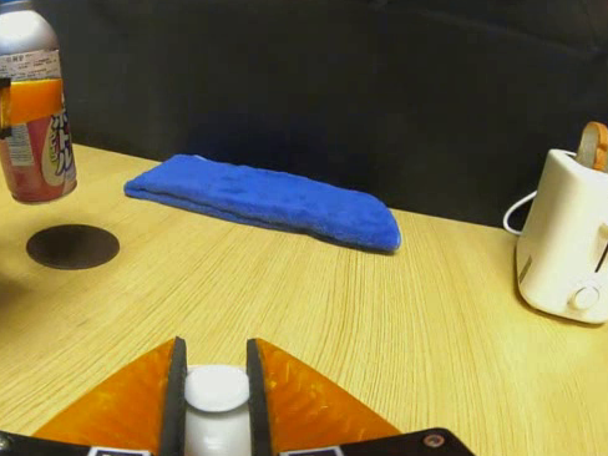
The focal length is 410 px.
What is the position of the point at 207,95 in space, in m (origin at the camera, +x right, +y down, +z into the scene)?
(-0.148, -0.237, 0.586)

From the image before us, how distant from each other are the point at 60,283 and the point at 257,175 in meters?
0.361

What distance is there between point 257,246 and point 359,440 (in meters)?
0.363

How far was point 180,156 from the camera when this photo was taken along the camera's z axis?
0.630m

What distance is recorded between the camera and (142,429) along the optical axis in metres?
0.091

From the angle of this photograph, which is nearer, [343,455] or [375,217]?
[343,455]

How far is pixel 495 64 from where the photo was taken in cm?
44.9

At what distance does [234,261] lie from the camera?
1.330 ft

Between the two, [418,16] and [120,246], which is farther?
[418,16]

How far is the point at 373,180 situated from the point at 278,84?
0.702ft

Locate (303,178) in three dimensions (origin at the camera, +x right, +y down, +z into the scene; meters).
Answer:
(0.000, -0.084, 0.607)

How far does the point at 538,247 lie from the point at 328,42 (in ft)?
1.311

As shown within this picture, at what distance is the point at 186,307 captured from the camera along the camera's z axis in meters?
0.319

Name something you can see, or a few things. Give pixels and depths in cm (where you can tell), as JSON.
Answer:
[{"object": "blue cloth", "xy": [264, 202], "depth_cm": 51.1}, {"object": "dark round coaster", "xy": [72, 247], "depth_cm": 36.4}, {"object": "water bottle", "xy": [39, 167]}, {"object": "wooden table", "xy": [432, 363], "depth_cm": 29.5}, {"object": "white toaster", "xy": [588, 236]}, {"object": "teacup lid", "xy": [217, 444]}]

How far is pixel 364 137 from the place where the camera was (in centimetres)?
56.3

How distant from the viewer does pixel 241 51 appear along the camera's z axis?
534 mm

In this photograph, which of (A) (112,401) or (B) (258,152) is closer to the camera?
(A) (112,401)

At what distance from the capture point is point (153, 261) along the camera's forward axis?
0.377 m
